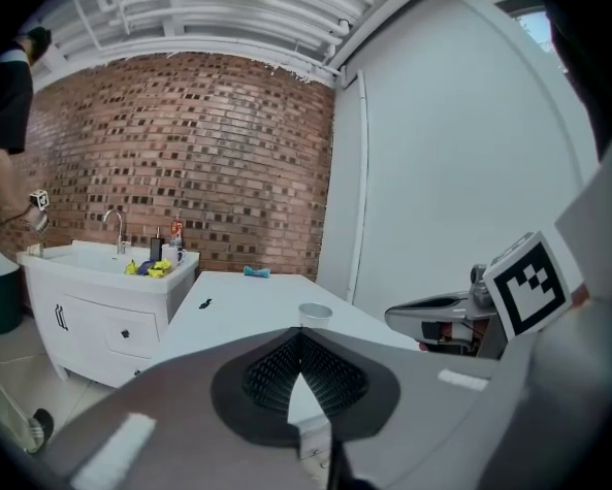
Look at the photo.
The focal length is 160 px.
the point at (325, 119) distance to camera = 1111 millimetres
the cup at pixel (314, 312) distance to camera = 328 millimetres
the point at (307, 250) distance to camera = 1134 millimetres
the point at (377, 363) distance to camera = 60 millimetres
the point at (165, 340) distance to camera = 211 millimetres
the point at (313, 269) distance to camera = 1168 millimetres
